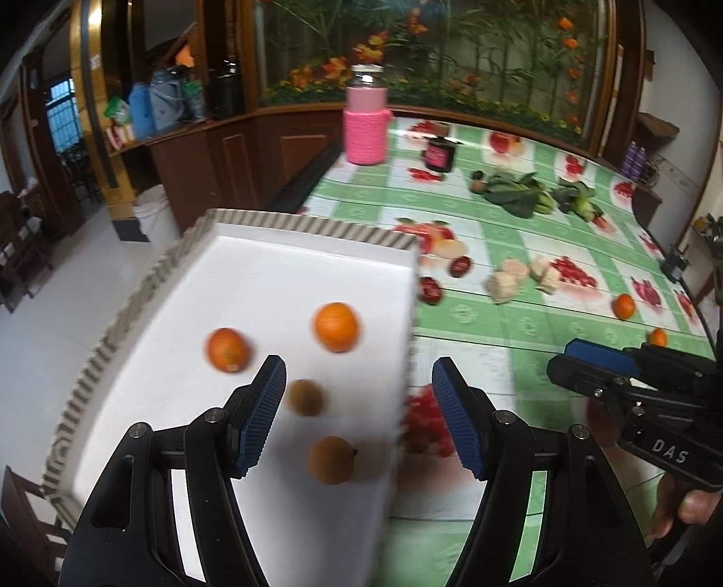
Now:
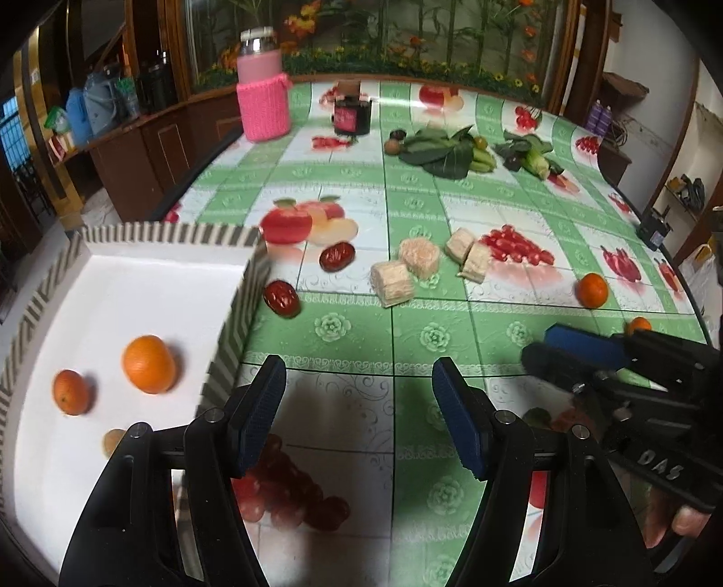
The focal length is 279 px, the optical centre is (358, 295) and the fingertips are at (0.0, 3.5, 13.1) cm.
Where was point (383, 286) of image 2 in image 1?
[500, 287]
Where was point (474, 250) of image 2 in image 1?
[550, 271]
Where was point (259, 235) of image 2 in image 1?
[417, 242]
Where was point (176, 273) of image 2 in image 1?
[329, 262]
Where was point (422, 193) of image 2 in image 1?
[504, 227]
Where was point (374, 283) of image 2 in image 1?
[491, 287]
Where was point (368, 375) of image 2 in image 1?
[492, 345]
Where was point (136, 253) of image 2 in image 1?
[281, 239]
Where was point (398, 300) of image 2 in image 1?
[505, 299]
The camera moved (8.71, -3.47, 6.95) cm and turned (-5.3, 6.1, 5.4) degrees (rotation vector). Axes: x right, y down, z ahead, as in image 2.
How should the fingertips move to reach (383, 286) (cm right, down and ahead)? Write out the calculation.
In image 1: (500, 287)
Lens distortion: too large to triangulate
Estimated depth ≈ 17.4 cm
Right of the camera = (x - centre x) × depth / focal length = (383 - 358) × 17.4 / 279 = 1.6 cm
Down from the camera = (y - centre y) × depth / focal length = (286 - 295) × 17.4 / 279 = -0.6 cm
Offset = (right, down, depth) - fingertips = (1.6, -0.6, 17.4) - (0.0, 3.5, 13.1) = (1.6, -4.1, 4.3) cm
Is that point where the fingertips would close? no
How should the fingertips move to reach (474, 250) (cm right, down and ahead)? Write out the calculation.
In image 1: (550, 271)
Lens distortion: too large to triangulate
Estimated depth ≈ 19.5 cm
Right of the camera ≈ 8.7 cm
Down from the camera ≈ -3.4 cm
Offset = (right, down, depth) - fingertips = (8.7, -3.4, 19.5) - (0.0, 3.5, 13.1) = (8.7, -6.9, 6.4) cm
Is that point where the fingertips would close? no
